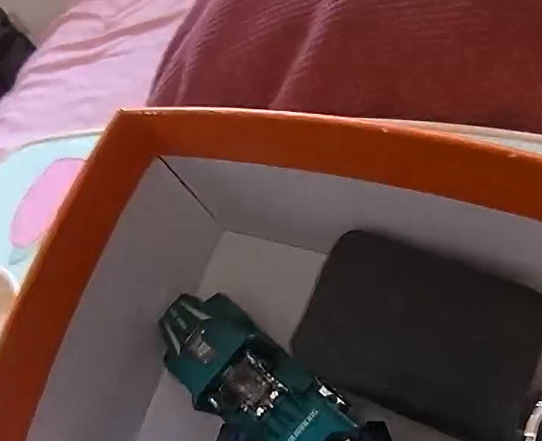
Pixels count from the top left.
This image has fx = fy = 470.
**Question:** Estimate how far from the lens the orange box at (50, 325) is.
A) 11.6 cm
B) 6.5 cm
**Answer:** A) 11.6 cm

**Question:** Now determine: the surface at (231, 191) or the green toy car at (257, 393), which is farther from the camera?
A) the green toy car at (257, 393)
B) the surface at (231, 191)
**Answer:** B) the surface at (231, 191)

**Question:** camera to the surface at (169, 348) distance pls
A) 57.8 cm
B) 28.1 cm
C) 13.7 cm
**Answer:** C) 13.7 cm

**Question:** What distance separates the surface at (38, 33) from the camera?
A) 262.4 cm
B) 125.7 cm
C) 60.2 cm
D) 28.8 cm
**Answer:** B) 125.7 cm

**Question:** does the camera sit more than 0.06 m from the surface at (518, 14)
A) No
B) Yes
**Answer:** B) Yes

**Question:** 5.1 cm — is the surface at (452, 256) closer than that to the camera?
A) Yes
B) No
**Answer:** B) No

